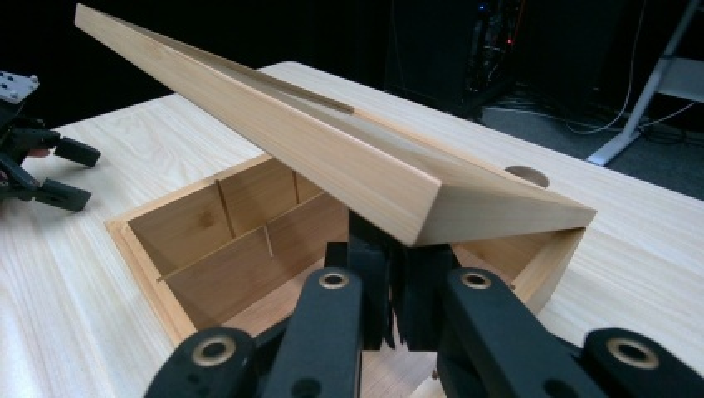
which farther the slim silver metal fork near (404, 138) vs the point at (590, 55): Not found.
